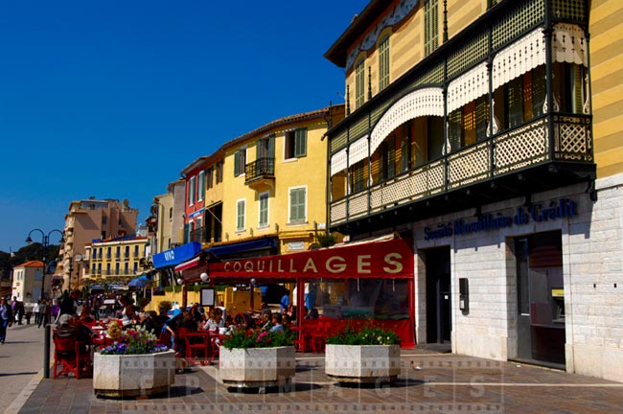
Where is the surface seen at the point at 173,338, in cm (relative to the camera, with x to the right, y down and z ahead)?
(-290, 276, 1438)

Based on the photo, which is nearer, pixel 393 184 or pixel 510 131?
pixel 510 131

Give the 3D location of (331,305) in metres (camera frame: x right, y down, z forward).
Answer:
(0.60, 2.98, 20.80)

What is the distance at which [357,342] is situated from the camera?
35.6ft

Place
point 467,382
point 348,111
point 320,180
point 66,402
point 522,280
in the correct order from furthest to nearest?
point 320,180, point 348,111, point 522,280, point 467,382, point 66,402

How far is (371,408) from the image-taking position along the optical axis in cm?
904

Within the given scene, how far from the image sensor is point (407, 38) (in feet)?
67.2

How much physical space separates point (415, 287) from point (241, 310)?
44.0 ft

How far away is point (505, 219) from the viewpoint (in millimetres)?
15062

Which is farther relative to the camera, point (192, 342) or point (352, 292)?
point (352, 292)

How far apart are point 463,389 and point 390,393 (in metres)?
1.34

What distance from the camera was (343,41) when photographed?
25375 millimetres

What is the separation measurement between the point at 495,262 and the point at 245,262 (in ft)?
21.4

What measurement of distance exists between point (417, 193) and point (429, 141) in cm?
209

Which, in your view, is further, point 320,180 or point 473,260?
point 320,180

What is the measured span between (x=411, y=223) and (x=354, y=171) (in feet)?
16.7

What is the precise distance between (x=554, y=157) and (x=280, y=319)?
7501 mm

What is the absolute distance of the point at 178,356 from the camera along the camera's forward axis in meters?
13.9

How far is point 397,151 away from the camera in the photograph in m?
21.0

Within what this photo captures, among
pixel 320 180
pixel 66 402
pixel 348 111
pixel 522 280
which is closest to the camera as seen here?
pixel 66 402

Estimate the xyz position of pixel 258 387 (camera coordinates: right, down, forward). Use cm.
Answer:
(-81, 277, 1051)

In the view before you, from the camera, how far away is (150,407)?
921cm

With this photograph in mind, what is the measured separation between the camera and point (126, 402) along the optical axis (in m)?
9.69
